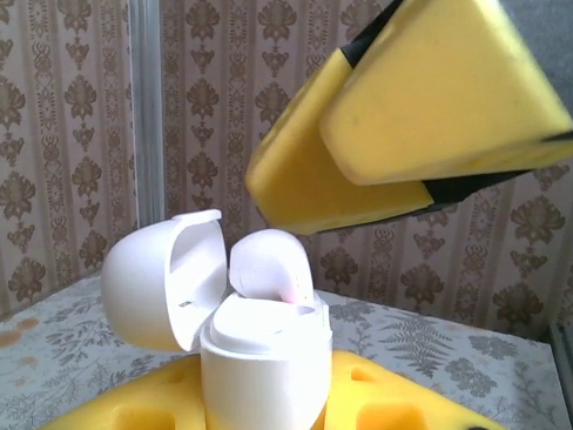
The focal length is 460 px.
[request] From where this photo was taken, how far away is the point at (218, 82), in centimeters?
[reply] 80.9 cm
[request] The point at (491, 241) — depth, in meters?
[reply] 0.708 m
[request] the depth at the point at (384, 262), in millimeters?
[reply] 782 mm
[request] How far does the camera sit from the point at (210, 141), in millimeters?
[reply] 848 mm
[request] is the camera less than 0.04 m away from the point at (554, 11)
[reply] no
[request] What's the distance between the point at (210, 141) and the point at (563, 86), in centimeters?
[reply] 79.9 cm
